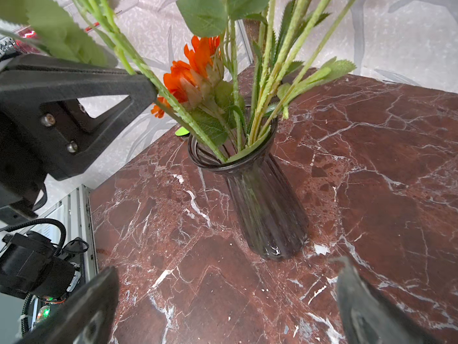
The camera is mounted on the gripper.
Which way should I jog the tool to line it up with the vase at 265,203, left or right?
The vase at 265,203? right.
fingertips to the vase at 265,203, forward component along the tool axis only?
Estimated 0.138 m.
